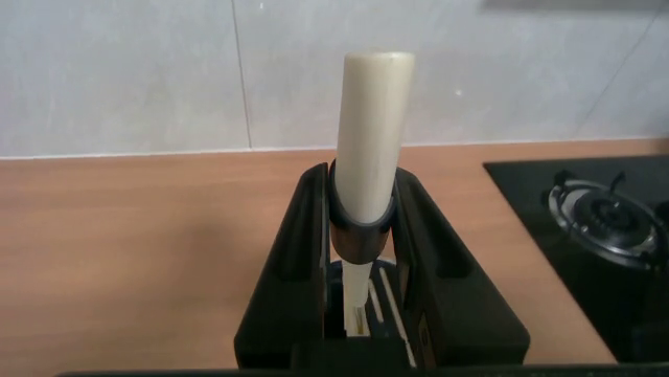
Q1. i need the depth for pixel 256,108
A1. 655 mm.

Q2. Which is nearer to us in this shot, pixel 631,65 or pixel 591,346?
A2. Pixel 591,346.

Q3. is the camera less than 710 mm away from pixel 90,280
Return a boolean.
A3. True

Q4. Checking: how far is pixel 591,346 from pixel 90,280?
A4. 707 mm.

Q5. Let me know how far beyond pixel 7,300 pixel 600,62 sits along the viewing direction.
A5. 258 mm.

